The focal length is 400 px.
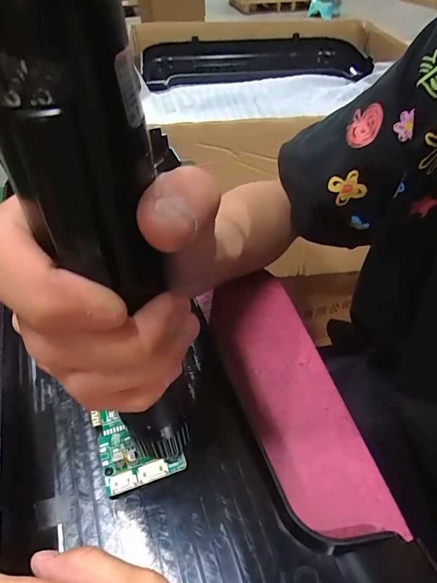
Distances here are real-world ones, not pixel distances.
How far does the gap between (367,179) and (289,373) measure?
0.526 ft

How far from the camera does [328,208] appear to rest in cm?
32.6

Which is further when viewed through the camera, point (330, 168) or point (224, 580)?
point (330, 168)

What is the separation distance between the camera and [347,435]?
0.838 ft

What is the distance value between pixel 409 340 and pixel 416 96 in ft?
0.648

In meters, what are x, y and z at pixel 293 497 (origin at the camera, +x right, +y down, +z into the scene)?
(0.043, 0.119, 0.230)

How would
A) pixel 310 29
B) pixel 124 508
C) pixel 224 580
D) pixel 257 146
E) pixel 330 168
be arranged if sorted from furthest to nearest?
1. pixel 310 29
2. pixel 257 146
3. pixel 330 168
4. pixel 124 508
5. pixel 224 580

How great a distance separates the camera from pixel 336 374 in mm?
457

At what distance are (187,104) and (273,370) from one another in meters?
0.583

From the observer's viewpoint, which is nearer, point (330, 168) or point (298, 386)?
point (298, 386)

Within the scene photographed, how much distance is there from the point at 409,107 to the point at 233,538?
295 millimetres

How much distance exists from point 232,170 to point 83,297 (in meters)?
0.509

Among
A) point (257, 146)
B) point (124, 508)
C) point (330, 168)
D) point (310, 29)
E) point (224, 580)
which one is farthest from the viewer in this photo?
point (310, 29)

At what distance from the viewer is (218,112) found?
0.724 metres

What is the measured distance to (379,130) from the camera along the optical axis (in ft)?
0.948

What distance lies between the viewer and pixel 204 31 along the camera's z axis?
869 millimetres

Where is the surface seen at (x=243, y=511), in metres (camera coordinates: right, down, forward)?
(0.014, 0.125, 0.224)

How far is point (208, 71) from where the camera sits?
865 mm

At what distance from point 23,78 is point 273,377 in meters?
0.245

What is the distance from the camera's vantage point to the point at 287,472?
0.238 metres

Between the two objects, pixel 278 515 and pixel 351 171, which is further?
pixel 351 171

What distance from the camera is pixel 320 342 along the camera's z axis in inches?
35.30

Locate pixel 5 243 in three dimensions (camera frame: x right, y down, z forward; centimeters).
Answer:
(-5.8, -1.3, 10.8)
